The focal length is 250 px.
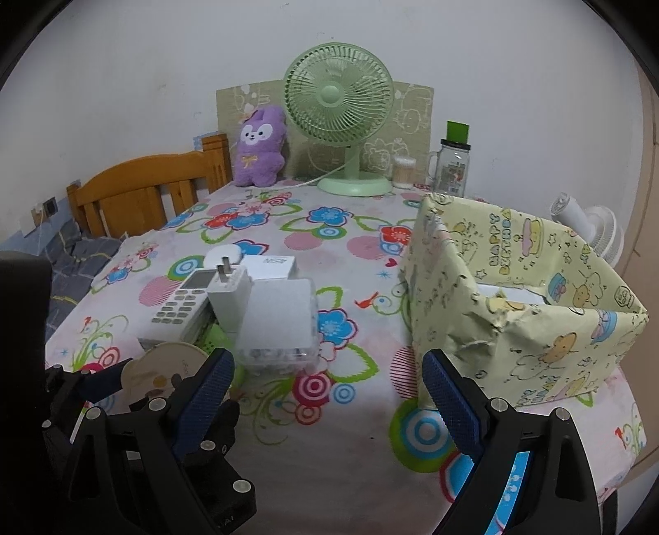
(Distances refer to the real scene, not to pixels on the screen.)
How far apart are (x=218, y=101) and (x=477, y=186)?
78.2cm

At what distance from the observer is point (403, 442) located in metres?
0.129

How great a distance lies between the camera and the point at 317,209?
0.438m

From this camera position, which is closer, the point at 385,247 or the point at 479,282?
the point at 479,282

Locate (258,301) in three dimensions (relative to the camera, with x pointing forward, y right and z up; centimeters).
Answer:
(19.4, -5.4, -1.5)

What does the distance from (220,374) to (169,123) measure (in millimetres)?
850

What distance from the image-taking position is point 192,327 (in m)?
0.173

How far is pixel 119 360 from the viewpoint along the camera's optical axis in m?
0.166

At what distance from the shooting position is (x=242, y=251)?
31.6cm

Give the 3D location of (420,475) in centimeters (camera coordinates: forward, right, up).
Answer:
(11.0, 5.5, -11.4)

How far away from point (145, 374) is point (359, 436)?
0.474ft

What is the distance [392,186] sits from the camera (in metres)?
0.580

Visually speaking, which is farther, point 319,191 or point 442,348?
point 319,191

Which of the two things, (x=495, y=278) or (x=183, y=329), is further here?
(x=495, y=278)

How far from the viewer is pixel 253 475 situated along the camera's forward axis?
0.112m

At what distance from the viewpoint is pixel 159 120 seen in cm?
55.8

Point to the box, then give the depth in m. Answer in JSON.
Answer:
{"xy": [523, 305], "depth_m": 0.087}
